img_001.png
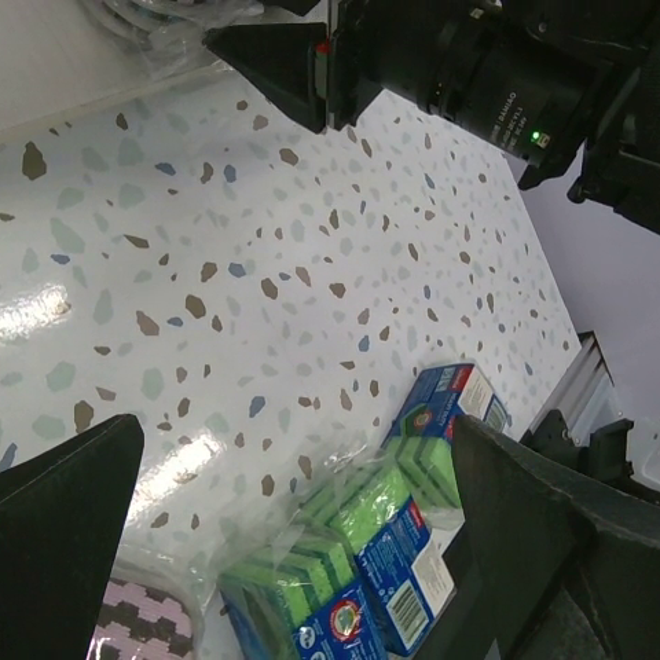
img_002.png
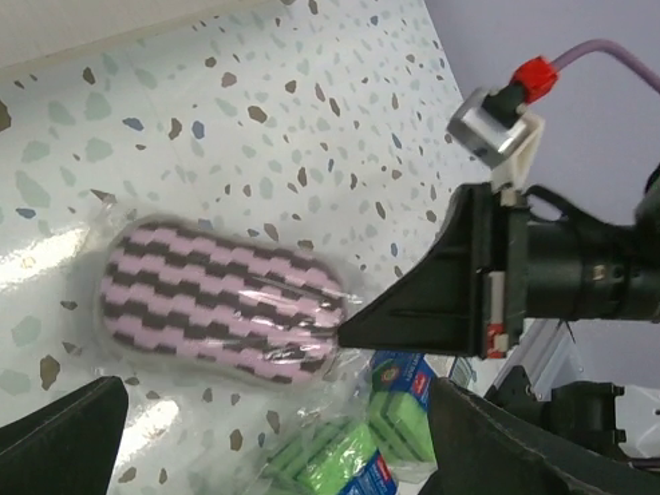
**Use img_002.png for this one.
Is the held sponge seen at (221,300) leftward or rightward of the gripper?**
left

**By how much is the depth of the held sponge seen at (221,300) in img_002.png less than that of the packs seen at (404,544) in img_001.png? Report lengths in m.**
0.087

